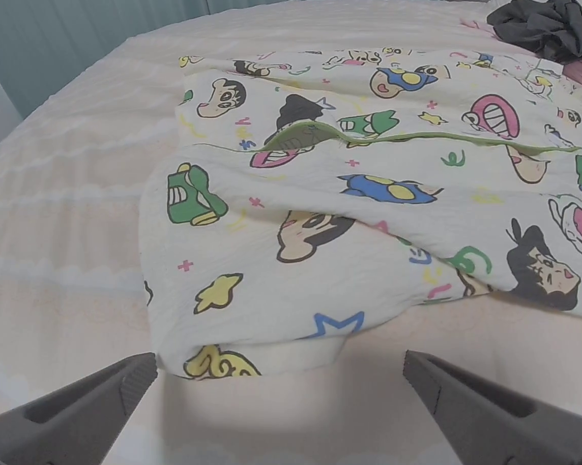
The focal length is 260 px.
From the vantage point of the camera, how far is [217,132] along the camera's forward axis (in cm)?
18.8

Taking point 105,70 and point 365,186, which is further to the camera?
point 105,70

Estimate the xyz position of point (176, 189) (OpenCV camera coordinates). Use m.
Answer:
(-0.068, -0.026, 0.148)

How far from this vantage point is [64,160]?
232 mm

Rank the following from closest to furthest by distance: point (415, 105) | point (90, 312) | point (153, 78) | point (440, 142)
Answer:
point (90, 312), point (440, 142), point (415, 105), point (153, 78)

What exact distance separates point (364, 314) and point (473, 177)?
113 mm

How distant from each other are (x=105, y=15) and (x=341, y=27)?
1480mm

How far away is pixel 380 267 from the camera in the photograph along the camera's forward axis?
0.103 metres

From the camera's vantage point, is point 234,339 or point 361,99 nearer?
point 234,339

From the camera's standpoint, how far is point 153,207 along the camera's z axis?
0.478ft

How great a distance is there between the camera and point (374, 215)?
105 mm

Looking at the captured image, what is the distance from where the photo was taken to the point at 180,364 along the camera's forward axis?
8.7 cm

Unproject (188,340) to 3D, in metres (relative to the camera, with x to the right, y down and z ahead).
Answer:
(-0.037, 0.040, 0.090)

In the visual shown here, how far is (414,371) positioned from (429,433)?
0.081 ft

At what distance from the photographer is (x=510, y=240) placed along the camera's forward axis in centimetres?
10.0

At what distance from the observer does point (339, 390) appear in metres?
0.085

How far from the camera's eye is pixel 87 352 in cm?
10.1

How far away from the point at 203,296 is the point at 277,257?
0.034m

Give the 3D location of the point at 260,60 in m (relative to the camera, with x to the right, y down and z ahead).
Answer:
(-0.033, -0.195, 0.266)

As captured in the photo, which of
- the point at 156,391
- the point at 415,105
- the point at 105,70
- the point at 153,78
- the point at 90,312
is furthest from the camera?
the point at 105,70

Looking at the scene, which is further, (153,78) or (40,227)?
(153,78)

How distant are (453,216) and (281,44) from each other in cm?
40.0

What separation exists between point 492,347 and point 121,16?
1.844m
